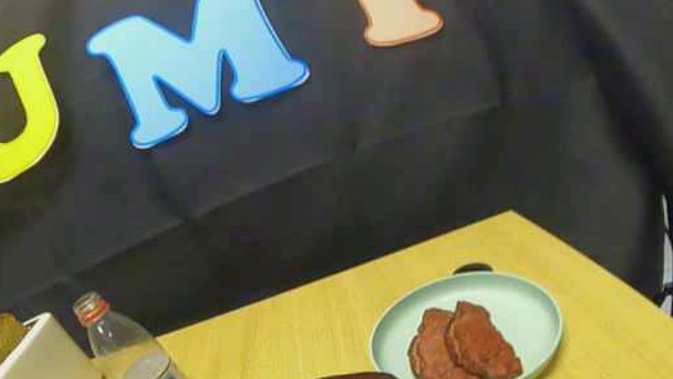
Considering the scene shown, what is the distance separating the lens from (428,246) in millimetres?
670

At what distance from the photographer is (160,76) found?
30.01 inches

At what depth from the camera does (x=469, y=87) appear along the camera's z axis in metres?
0.81

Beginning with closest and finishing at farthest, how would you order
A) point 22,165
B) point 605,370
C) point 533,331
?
point 605,370, point 533,331, point 22,165

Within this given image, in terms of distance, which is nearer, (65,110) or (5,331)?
(5,331)

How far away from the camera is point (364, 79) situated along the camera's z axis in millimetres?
807

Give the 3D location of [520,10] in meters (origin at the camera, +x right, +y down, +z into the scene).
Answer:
(0.389, -0.456, 0.747)

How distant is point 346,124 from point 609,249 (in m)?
0.61

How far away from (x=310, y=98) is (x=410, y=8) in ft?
1.03

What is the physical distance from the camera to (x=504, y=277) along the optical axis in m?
0.44

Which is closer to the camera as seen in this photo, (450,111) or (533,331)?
(533,331)

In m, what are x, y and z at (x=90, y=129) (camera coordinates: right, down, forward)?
(-0.493, -0.170, 0.749)

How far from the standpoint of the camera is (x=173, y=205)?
797 millimetres

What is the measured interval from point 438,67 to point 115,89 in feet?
2.13

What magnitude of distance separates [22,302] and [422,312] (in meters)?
0.90

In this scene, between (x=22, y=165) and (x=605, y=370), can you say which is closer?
(x=605, y=370)

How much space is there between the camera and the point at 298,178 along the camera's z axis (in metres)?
0.82

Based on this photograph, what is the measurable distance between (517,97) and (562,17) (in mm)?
236

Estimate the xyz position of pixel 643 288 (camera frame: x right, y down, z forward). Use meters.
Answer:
(0.654, 0.178, 0.675)

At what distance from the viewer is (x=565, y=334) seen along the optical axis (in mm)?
352

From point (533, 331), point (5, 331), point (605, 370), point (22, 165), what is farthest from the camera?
point (22, 165)

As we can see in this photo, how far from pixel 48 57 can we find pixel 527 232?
999 mm

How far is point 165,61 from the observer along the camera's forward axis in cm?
76.0
